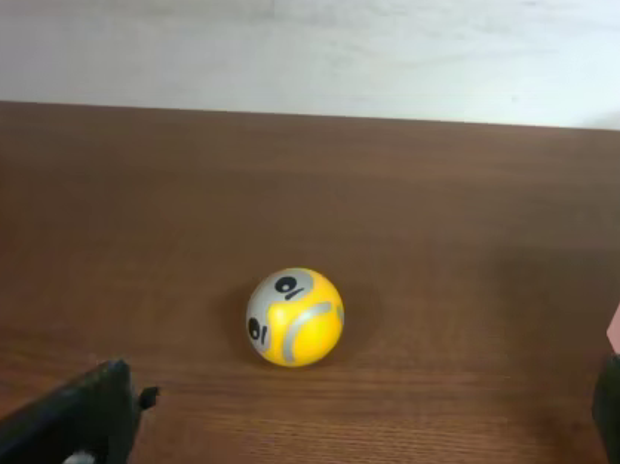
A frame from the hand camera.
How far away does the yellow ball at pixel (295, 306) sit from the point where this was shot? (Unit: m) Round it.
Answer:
0.27 meters, roughly.
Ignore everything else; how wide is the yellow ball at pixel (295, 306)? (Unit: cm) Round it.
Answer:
Maybe 6 centimeters.
